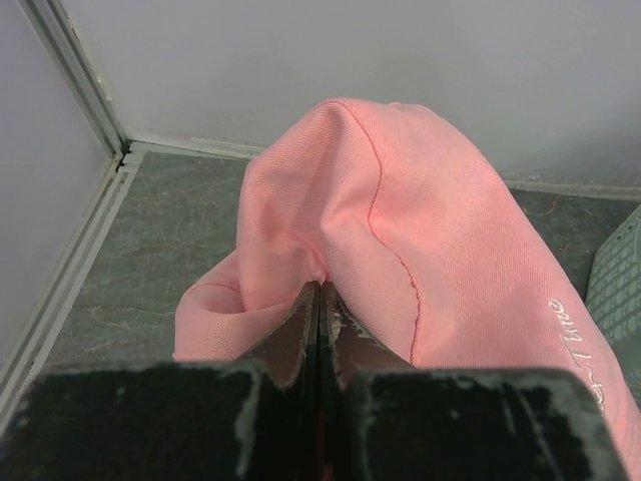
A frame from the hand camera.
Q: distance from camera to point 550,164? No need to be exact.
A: 59 centimeters
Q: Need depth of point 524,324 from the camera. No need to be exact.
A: 13 centimeters
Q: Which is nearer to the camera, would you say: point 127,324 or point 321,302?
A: point 321,302
